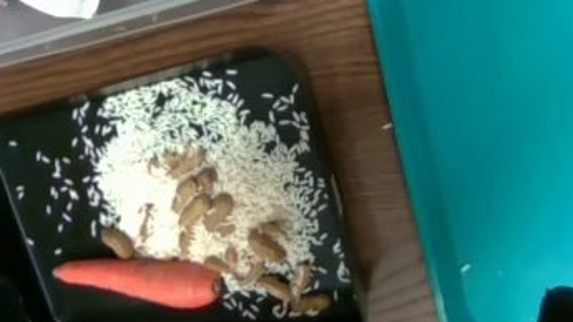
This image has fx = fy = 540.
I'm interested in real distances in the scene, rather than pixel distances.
distance from pixel (392, 282) to pixel (545, 97):
14 cm.
distance from pixel (444, 268) to pixel (201, 259):
15 cm.
distance from pixel (294, 146) to pixel (439, 110):
8 cm.
pixel (392, 282) range from camera:
33 cm.
nearest to cam (pixel (545, 97)|pixel (201, 259)):
Pixel (545, 97).
